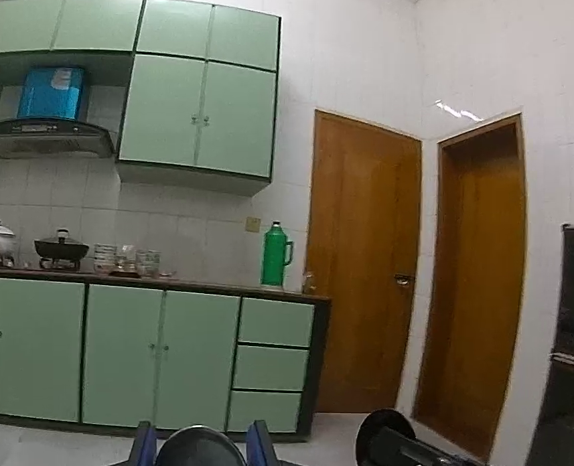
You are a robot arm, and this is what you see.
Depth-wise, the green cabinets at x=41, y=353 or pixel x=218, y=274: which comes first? The green cabinets at x=41, y=353
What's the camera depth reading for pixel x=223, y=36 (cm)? 212 cm
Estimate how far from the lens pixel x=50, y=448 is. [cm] 139 cm
